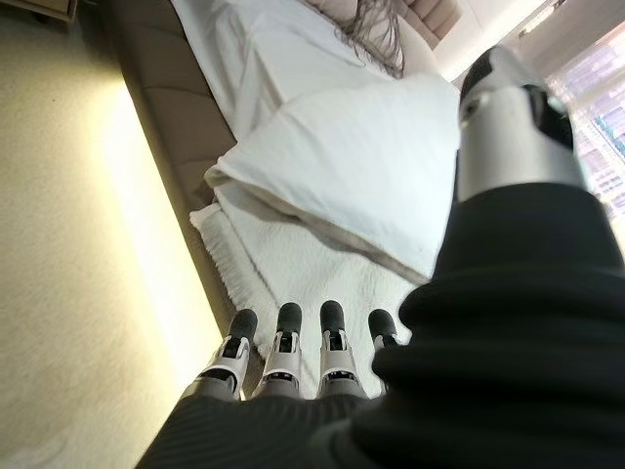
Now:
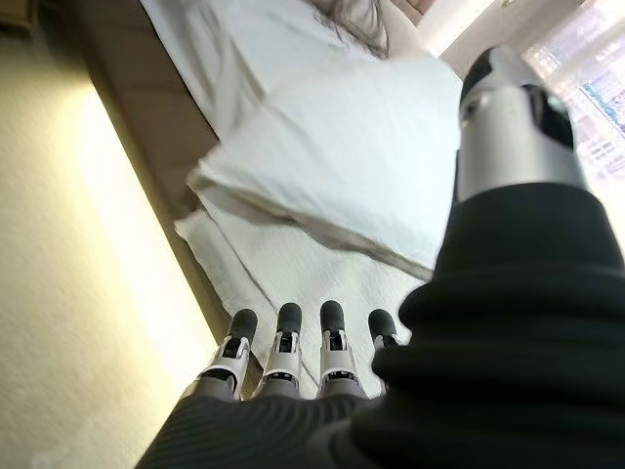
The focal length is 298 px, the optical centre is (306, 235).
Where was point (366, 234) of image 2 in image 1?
[366, 237]
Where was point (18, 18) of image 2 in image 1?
[58, 12]
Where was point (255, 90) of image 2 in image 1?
[273, 97]
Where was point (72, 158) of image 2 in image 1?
[97, 147]
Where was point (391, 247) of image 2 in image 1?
[388, 251]
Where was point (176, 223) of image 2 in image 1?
[190, 213]
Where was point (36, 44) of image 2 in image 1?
[73, 39]
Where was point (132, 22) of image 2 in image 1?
[165, 27]
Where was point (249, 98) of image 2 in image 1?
[267, 104]
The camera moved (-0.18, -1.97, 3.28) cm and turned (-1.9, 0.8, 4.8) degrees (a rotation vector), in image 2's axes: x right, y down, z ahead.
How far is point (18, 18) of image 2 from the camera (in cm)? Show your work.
Same point in image 1: (58, 12)
Lens distortion: small
With the camera's turn undone = (58, 12) rotated by (1.9, -0.8, -4.8) degrees = (26, 16)
Shift in x = 26 - 18 = 8 px, too small to triangulate
Estimated depth ≈ 72.7 cm
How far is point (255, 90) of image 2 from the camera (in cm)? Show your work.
Same point in image 1: (273, 97)
Lens distortion: small
With the camera's turn undone = (273, 97) rotated by (1.9, -0.8, -4.8) degrees = (256, 88)
Shift in y = 88 - 90 = -2 px, too small to triangulate
Estimated depth ≈ 61.7 cm
